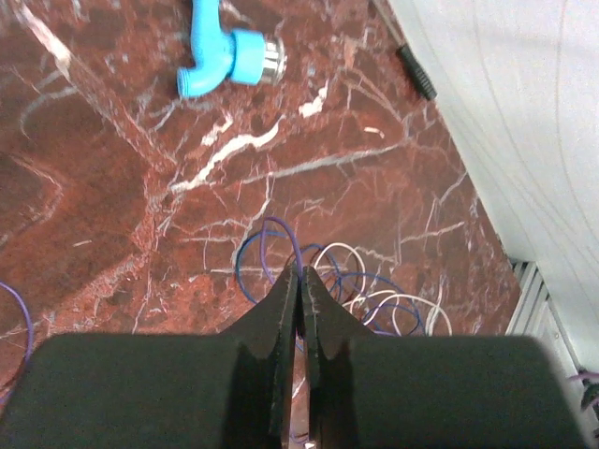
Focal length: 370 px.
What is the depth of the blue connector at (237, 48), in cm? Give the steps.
Physical size ≈ 6.8 cm
Edges: (191, 48), (283, 48)
Size in the image = 283 − 191 = 92 px
Depth = focal length × physical size ÷ size in the image = 370 × 6.8 ÷ 92 = 27.3 cm
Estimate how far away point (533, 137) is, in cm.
49.4
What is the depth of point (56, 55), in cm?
22.4
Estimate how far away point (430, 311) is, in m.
0.426
